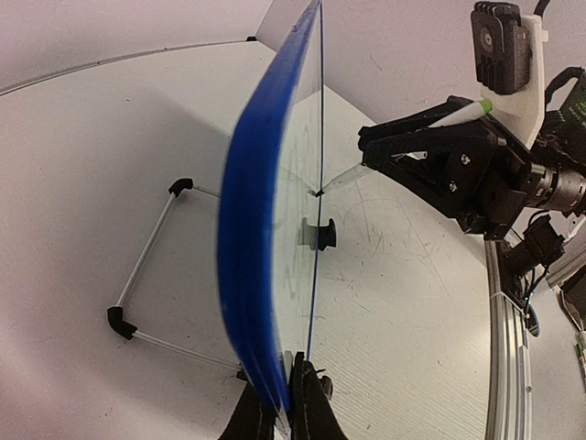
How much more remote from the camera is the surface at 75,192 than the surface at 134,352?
Approximately 50 millimeters
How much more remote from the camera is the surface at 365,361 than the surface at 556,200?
Approximately 76 millimeters
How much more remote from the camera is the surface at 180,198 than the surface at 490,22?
Approximately 160 millimeters
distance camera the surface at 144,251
Approximately 233 millimeters
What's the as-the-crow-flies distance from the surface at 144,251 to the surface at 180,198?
Approximately 71 millimeters
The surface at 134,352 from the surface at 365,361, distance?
Approximately 201 millimeters
